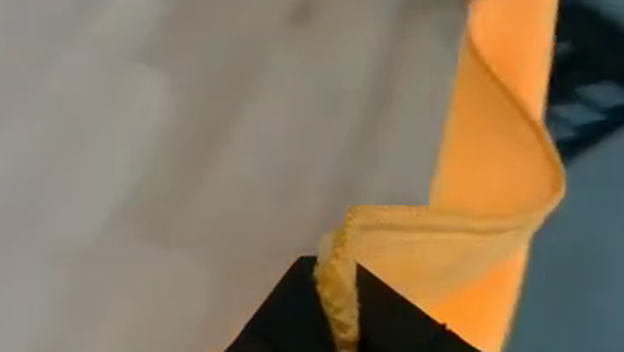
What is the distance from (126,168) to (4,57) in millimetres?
124

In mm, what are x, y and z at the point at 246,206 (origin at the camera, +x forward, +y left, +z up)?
(433, 51, -23)

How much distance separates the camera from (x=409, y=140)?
1.748 feet

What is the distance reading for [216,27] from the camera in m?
0.502

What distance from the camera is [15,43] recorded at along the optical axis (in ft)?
1.359

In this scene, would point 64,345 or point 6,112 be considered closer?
point 64,345

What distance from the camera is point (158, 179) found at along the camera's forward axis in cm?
41.3

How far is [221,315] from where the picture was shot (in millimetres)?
386

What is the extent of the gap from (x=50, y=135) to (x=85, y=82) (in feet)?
0.177

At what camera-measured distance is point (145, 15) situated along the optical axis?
1.561 feet

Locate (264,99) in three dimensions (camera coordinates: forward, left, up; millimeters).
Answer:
(485, 42, 64)

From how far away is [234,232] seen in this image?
1.374 feet

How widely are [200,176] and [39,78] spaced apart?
5.48 inches

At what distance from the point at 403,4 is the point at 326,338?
58.9 cm

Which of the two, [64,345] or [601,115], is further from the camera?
[601,115]

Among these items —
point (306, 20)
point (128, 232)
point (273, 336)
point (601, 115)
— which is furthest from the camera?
point (601, 115)

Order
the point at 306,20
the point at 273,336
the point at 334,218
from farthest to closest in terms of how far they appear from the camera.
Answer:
the point at 306,20, the point at 334,218, the point at 273,336

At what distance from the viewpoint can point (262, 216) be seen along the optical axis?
43.4cm

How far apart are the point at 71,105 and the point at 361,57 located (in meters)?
0.274

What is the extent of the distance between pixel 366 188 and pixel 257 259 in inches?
4.79

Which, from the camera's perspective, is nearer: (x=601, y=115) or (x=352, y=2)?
(x=352, y=2)

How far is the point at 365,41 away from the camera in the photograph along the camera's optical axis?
0.569m

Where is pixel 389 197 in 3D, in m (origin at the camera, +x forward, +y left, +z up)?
(0.493, -0.064, -0.018)
